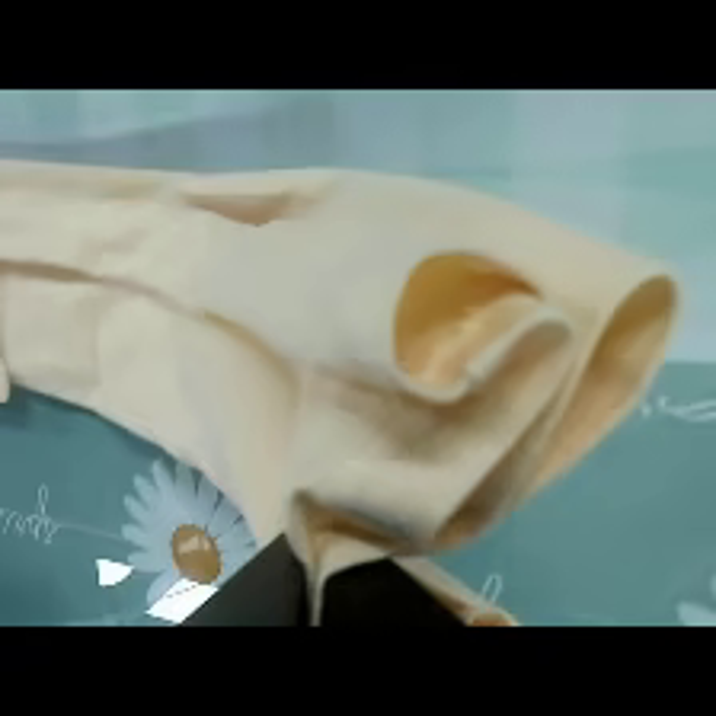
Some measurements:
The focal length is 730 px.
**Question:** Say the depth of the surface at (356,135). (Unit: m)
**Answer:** 0.312 m

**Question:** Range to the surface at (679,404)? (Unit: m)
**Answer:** 0.280 m

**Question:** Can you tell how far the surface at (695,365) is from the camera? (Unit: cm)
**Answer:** 27.3 cm

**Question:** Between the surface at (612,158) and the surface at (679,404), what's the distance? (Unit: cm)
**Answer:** 9.6 cm

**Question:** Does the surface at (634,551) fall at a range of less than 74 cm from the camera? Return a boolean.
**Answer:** True

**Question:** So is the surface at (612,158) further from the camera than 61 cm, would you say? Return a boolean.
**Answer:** False

